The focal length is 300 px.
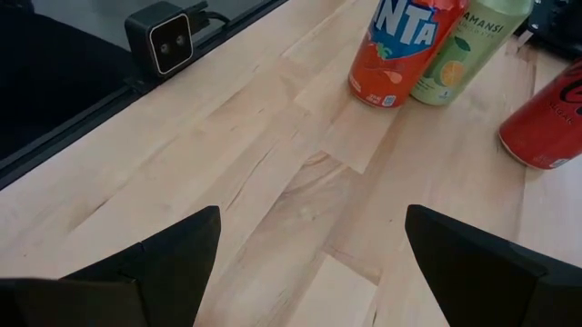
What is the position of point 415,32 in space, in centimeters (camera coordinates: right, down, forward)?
(9.9, -10.5, 23.0)

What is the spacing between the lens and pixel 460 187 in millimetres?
267

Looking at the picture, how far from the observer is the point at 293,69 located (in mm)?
316

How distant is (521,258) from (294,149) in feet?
0.66

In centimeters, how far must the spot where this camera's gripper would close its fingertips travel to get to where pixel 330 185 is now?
13.4

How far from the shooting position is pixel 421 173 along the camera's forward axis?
10.54 inches

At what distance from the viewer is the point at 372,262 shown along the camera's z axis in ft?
0.69

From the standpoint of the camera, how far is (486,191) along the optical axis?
270mm

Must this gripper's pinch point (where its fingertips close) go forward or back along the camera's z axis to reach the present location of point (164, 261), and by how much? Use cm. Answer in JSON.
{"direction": "back", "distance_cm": 4.1}

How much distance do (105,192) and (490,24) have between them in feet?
1.04

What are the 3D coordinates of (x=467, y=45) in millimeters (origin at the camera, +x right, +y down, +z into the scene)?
(155, -104, 252)

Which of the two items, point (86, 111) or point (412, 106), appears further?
point (412, 106)

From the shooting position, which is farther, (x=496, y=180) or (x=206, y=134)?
(x=496, y=180)

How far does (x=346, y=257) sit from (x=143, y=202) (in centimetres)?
14.9

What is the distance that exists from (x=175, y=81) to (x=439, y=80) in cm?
25.8

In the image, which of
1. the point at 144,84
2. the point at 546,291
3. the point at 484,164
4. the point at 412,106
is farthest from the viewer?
the point at 412,106

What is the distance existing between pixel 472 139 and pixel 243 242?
0.854ft

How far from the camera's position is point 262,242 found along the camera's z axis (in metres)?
0.20

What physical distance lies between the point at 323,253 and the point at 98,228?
15.1 centimetres

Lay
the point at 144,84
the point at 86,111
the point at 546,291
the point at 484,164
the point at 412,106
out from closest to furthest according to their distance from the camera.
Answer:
the point at 546,291 → the point at 86,111 → the point at 144,84 → the point at 484,164 → the point at 412,106

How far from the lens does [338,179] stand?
9.71 inches

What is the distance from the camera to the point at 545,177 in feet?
0.97

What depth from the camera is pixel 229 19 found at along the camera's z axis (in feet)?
1.12

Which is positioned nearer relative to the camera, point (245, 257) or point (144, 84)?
point (245, 257)

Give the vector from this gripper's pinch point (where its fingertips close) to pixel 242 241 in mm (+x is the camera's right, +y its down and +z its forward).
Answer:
(-43, 34, 93)

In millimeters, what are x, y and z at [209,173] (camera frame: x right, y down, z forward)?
(-61, 6, 227)

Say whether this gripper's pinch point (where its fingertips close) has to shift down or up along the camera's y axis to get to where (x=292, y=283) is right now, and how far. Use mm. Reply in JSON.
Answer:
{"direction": "down", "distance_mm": 59}
